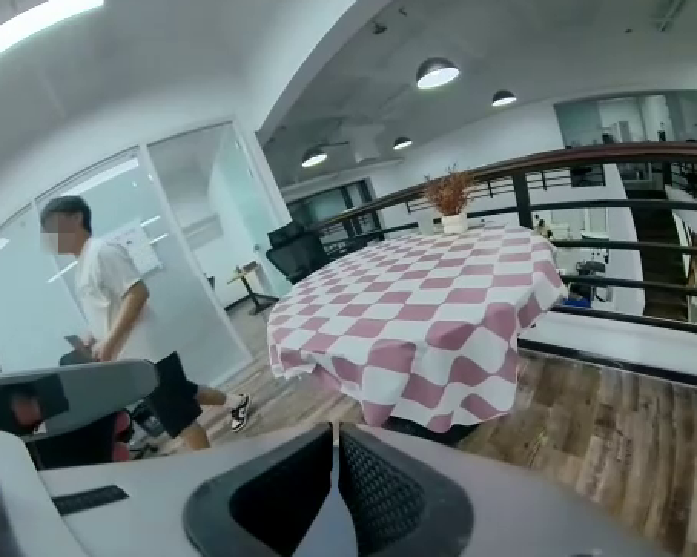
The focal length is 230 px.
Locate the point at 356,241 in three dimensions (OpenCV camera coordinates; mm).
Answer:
(73, -319, 2008)

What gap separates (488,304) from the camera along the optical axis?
40.1cm

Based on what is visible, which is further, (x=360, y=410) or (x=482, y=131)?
(x=482, y=131)

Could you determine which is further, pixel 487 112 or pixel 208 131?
pixel 487 112

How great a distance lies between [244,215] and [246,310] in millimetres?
1984

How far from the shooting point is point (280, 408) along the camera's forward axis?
4.477 feet

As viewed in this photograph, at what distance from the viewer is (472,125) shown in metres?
4.991

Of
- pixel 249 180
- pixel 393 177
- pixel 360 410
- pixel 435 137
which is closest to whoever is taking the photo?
pixel 360 410

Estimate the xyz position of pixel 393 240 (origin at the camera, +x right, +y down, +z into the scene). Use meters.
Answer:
(0.242, -0.207, 1.237)

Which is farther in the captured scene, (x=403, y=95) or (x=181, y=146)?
(x=403, y=95)

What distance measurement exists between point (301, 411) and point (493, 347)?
1278 mm

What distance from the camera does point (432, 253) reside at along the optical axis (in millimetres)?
788

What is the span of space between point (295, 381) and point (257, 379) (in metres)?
0.459

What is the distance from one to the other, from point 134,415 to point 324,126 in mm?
6402

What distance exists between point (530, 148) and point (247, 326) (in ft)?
22.535

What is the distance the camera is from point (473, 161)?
5.386 m

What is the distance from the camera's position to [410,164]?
21.501 ft

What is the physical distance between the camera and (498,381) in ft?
1.276

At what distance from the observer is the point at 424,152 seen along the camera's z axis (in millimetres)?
6123

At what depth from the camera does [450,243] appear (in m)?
0.841

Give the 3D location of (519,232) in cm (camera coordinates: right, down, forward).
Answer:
(57.8, -16.9, 69.3)

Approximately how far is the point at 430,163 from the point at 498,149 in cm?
184.8

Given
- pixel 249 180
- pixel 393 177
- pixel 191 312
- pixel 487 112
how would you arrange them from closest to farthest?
pixel 191 312
pixel 249 180
pixel 487 112
pixel 393 177
